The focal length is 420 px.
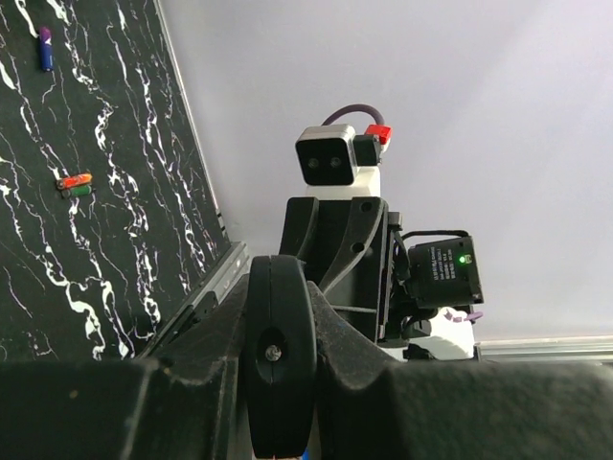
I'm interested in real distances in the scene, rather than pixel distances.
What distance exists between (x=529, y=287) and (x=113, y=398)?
90.5cm

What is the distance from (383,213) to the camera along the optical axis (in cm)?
28.6

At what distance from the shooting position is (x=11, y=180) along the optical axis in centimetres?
36.4

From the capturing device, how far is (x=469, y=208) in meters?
0.771

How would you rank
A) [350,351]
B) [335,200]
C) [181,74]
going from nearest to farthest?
1. [350,351]
2. [335,200]
3. [181,74]

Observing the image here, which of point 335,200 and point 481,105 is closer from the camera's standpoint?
point 335,200

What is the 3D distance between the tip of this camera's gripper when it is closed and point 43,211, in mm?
353

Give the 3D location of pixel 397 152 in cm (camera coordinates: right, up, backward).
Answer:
(16.1, 13.8, -75.1)

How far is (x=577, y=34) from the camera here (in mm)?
630

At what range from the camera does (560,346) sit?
32.79 inches

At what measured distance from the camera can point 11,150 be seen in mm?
368

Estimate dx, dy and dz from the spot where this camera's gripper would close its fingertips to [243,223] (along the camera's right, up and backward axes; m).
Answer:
(-0.123, 0.032, -0.722)

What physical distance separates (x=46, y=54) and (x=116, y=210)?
0.184 m

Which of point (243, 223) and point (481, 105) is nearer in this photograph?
point (481, 105)

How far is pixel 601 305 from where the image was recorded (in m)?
0.807

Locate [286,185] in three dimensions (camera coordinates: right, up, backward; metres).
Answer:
(-0.040, 0.088, -0.817)

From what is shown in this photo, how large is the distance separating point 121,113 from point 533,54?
2.024ft

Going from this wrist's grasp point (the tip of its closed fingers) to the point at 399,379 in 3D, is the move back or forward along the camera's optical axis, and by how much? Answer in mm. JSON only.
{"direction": "back", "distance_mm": 108}

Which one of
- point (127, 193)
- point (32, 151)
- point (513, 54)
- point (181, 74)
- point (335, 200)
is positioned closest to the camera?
point (335, 200)

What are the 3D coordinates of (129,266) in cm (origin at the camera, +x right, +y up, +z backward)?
(-22.5, -4.7, -51.4)

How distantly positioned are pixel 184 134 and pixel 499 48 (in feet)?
1.721

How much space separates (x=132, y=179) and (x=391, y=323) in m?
0.380

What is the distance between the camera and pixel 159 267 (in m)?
0.578

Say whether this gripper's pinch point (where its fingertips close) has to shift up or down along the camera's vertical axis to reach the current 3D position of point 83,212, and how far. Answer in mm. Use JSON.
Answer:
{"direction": "up", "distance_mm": 39}

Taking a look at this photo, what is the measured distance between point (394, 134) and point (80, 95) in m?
0.497

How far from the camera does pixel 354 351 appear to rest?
0.082 m

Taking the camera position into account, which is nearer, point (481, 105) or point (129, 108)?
point (129, 108)
